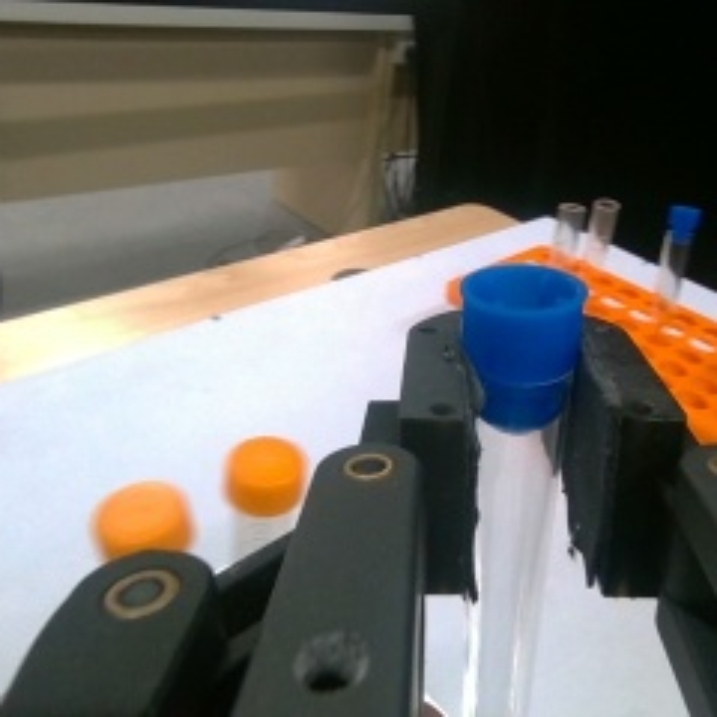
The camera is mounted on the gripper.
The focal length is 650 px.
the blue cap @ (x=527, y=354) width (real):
1.7 cm
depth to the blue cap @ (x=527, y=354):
9.4 cm
